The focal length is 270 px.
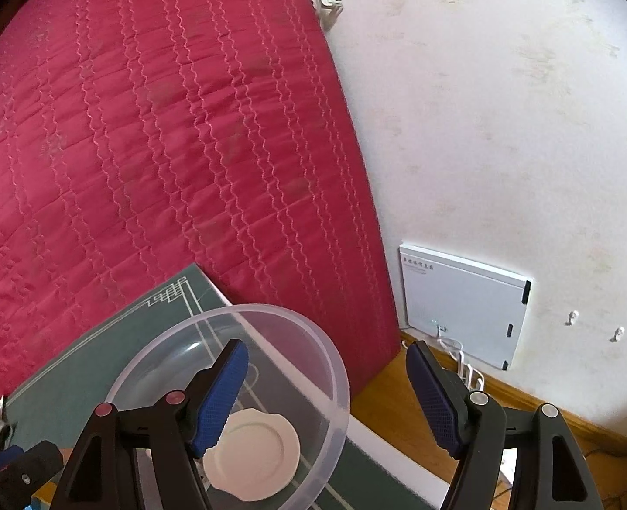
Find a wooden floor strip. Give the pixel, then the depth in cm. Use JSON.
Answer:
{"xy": [390, 408], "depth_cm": 81.1}

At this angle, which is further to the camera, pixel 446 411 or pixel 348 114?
pixel 348 114

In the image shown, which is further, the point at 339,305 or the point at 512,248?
the point at 339,305

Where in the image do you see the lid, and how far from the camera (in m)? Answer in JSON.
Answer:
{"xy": [254, 456], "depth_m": 0.126}

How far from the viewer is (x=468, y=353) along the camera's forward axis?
702mm

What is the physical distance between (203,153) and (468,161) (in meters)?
0.545

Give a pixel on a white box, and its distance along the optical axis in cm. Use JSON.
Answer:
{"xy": [459, 304], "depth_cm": 66.3}

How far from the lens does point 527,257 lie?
1.486 feet

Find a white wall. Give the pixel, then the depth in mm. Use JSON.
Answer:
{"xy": [499, 129], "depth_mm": 388}

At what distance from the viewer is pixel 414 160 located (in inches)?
23.67

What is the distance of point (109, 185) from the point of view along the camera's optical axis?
375 millimetres

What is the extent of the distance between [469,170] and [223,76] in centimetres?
55.5

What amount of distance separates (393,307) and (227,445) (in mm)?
849

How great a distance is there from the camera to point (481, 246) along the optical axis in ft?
1.809

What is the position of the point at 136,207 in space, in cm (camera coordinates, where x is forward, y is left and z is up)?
(41.8, 33.1, 9.4)

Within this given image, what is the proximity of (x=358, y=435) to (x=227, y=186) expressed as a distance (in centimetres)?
49.4

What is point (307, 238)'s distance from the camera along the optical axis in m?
0.639

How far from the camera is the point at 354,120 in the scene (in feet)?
2.210

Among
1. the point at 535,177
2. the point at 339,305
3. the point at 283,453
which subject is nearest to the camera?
the point at 283,453

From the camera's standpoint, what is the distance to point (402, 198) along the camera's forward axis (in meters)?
0.691

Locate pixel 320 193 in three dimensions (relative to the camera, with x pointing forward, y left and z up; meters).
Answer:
(0.641, -0.017, 0.149)

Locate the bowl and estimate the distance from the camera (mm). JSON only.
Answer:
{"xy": [337, 369], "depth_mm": 160}
